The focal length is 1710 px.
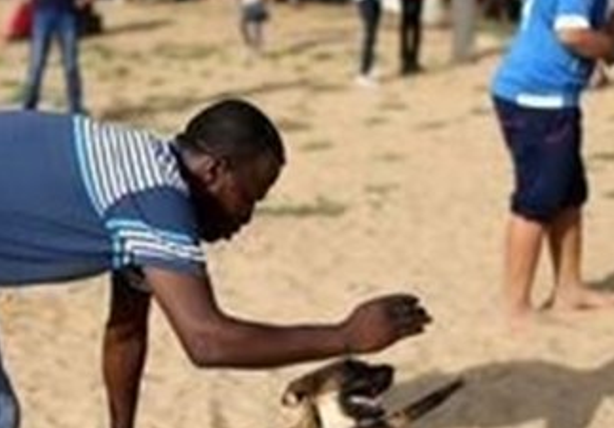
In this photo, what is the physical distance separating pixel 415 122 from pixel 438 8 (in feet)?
35.1

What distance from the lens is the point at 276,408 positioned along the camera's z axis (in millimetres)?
6895

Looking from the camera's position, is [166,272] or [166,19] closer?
[166,272]

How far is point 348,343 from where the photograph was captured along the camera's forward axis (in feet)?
11.7

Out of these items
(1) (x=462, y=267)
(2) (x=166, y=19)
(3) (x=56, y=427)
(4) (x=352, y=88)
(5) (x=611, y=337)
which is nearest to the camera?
(3) (x=56, y=427)

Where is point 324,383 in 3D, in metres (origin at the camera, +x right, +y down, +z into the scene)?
(0.04, 0.45, 4.48)

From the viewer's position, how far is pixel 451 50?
20.9 meters

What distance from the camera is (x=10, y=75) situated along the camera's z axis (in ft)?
61.0

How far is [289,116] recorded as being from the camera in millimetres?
15508

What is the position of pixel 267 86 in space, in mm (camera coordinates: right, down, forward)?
(-410, -1310, 17749)

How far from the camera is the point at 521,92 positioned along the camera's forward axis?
25.0 ft

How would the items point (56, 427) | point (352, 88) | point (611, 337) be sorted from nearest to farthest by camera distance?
point (56, 427) < point (611, 337) < point (352, 88)

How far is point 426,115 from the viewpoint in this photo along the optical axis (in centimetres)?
1543

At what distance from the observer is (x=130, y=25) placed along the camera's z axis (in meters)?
25.3

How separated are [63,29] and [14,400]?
984cm

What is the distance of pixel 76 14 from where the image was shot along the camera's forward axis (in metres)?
14.0

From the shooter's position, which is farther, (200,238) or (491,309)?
(491,309)

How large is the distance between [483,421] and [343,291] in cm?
220

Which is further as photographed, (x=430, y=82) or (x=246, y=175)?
(x=430, y=82)

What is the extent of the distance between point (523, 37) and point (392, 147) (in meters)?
6.03

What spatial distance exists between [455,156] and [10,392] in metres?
9.03

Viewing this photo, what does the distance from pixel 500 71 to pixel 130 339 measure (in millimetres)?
3976

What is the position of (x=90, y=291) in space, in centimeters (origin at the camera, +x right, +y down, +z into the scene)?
(-111, 40, 881)
